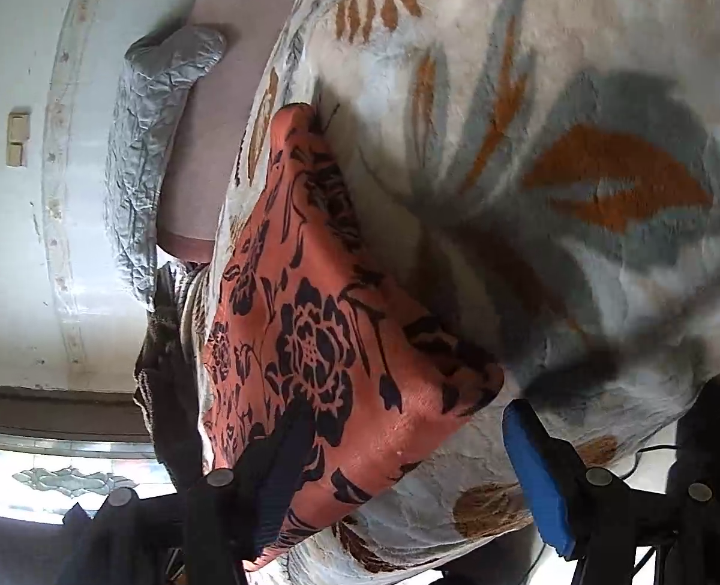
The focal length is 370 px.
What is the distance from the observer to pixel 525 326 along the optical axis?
10.9cm

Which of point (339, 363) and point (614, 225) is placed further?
point (339, 363)

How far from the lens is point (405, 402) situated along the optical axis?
101 mm

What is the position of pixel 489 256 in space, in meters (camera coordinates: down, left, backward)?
(-0.012, -0.042, -0.115)

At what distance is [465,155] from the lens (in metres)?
0.115

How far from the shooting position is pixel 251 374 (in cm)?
22.3

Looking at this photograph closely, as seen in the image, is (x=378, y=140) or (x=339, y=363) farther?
(x=378, y=140)

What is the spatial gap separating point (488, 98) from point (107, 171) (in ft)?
3.331

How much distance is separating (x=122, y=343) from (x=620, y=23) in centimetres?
165.3

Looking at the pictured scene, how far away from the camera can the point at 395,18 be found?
0.519 feet

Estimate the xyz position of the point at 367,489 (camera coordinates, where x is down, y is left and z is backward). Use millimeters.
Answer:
(77, -1, -132)

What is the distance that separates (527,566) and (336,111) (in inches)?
27.85

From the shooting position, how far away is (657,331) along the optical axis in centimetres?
8.2

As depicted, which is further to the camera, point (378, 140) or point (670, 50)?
point (378, 140)

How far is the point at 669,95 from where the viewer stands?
5.9 cm

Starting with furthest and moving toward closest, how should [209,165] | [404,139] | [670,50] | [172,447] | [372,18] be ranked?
[172,447]
[209,165]
[372,18]
[404,139]
[670,50]

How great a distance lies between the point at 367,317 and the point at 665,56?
0.397 feet

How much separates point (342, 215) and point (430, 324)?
0.072m

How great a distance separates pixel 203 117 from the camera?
63.2 cm

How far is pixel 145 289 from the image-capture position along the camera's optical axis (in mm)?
796

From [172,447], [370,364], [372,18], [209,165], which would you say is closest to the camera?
[370,364]

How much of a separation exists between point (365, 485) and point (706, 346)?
0.133 meters

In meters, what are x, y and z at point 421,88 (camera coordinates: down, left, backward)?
(-0.083, -0.023, -0.132)
